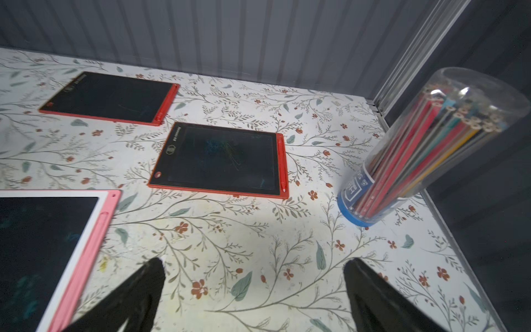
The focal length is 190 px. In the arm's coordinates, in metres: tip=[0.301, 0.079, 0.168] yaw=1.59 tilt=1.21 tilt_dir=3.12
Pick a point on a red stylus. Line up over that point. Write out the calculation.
Red stylus: pixel (283, 163)
Going straight down, the gripper lands at: (240, 311)
Offset right in the picture ≈ 0.064 m
Offset up in the picture ≈ 0.208 m
Picture right, in the arm's axes = (cos(yaw), sin(yaw)) = (cos(1.59), sin(1.59)) = (-0.019, 1.000)
Picture up, in the arm's axes = (-sin(yaw), cos(yaw)) = (-1.000, -0.019)
Move = offset right · picture right + offset up · picture up = 0.064 · (-0.019, 1.000) + 0.208 · (-1.000, -0.019) = (-0.209, 0.060) m
Goal = tip + move = (0.301, 0.079) + (-0.209, 0.060) = (0.092, 0.139) m
Distance to move = √((-0.209)² + 0.060²) = 0.217 m
Lined up before moving (within 0.02 m)? 0.217 ≥ 0.02, so no
